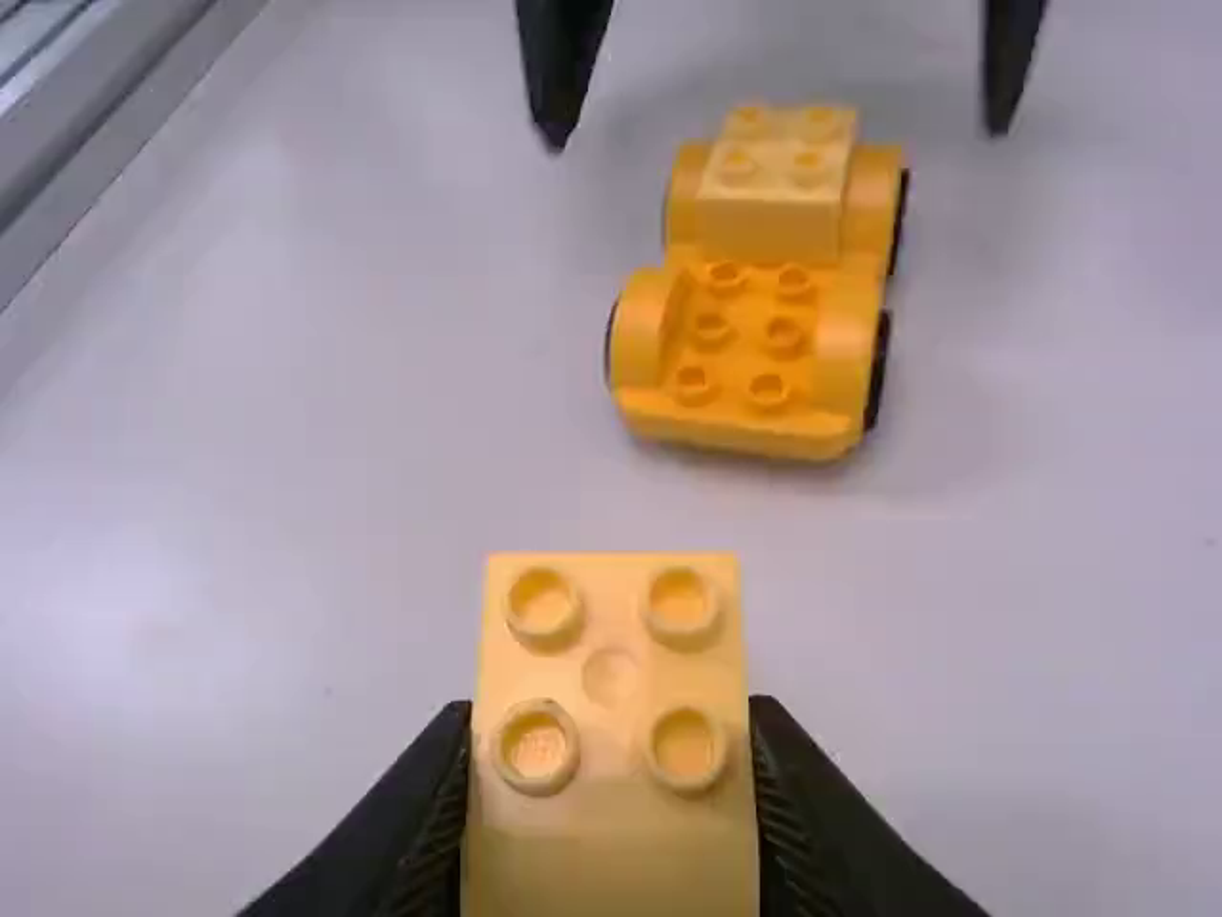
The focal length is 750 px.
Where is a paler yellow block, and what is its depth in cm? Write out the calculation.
Location: (613, 788)
Edges: (474, 735), (747, 735)
Size in the image = 747 - 474 = 273 px
Real size ≈ 3.1 cm
Depth = focal length · real size / size in the image = 750 · 3.1 / 273 = 8.5 cm
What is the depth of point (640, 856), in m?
0.079
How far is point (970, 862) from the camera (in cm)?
12.6
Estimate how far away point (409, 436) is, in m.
0.200
